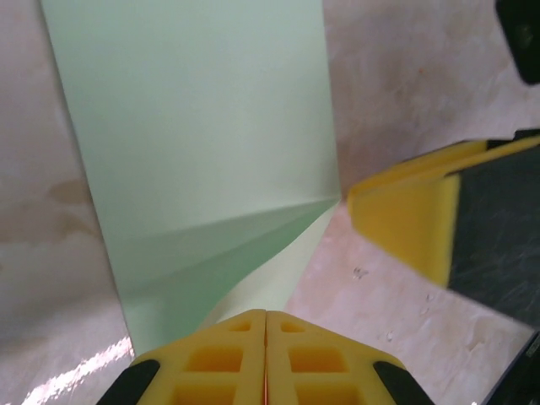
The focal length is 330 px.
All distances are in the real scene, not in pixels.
Input: The spot at pixel column 13, row 279 from the spot at pixel column 316, row 186, distance?
Output: 11.9 centimetres
Input: Depth estimate for the spot at pixel column 13, row 279, please.
Output: 9.4 centimetres
Input: Report the point-to-point distance between the spot at pixel column 225, row 364 and the spot at pixel column 317, row 110.
Output: 11.7 centimetres
